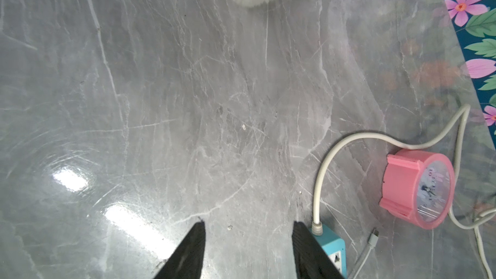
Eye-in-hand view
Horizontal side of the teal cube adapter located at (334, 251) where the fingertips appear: left
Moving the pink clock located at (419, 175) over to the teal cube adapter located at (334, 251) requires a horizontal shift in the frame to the left.
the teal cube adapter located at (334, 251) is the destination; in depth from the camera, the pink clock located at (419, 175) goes closer
